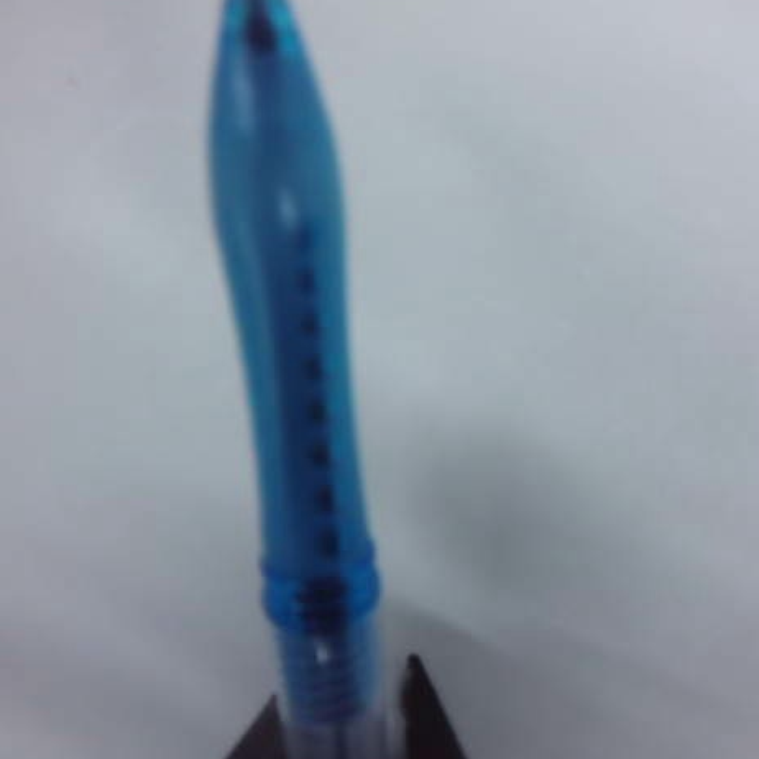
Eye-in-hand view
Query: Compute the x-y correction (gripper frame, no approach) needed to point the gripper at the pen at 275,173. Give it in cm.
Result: left: 2; up: 5
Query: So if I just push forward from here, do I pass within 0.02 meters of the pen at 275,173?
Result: nope
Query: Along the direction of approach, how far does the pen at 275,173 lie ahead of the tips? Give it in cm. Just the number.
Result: 5
